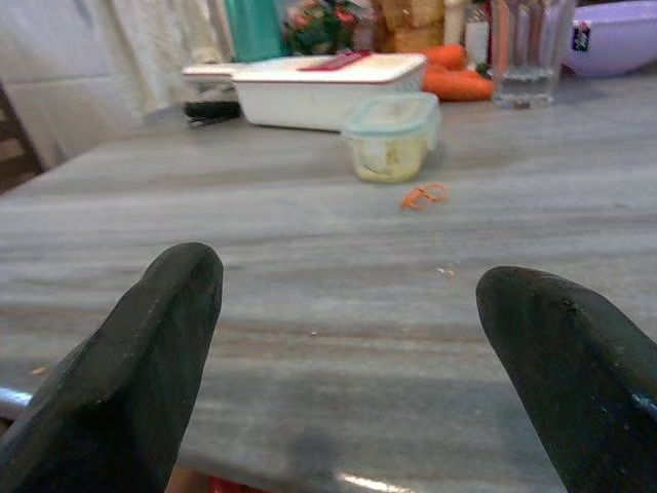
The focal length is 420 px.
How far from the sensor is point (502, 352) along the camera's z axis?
0.096 meters

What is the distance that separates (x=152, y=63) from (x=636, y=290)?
83.9cm

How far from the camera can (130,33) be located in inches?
30.15

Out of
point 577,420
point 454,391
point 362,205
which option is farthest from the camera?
point 362,205

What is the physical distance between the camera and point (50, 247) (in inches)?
11.10

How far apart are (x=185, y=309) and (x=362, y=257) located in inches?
5.88

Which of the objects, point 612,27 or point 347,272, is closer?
point 347,272

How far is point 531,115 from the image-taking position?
0.369 m

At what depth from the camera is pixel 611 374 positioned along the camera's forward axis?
0.199 feet

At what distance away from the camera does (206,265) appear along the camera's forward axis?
9.1 centimetres

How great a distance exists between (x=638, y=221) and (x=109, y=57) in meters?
0.895

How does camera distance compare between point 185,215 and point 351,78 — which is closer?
point 185,215

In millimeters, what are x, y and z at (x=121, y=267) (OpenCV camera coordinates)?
(-124, 13, 246)

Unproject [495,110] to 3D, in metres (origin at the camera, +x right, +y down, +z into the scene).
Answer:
(0.151, -0.125, 0.390)

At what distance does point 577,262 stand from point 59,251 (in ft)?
0.997

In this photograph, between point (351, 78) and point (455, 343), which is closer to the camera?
point (455, 343)

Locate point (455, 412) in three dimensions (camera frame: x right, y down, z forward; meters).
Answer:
(0.041, 0.055, 0.138)

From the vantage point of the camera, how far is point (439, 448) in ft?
0.423

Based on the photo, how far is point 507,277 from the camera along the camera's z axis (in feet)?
0.308

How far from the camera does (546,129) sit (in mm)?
337

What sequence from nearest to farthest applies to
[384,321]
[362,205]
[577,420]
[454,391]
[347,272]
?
[577,420] → [454,391] → [384,321] → [347,272] → [362,205]

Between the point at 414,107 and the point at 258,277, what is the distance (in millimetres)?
185

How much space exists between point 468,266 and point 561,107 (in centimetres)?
26.1
